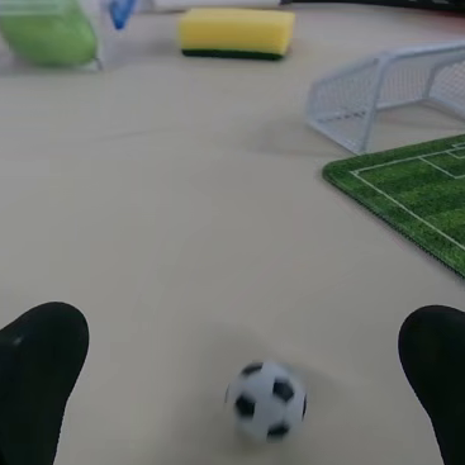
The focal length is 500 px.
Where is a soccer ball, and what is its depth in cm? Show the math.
Location: (267, 401)
Edge pixels: (237, 425), (297, 374)
Size in the image = √((297 − 237)² + (425 − 374)²) = 79 px
Real size ≈ 2.3 cm
Distance from the camera = focal length × real size / size in the image = 500 × 2.3 / 79 = 14.6 cm
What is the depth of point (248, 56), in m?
0.50
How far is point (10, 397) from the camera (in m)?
0.07
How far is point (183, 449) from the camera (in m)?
0.14
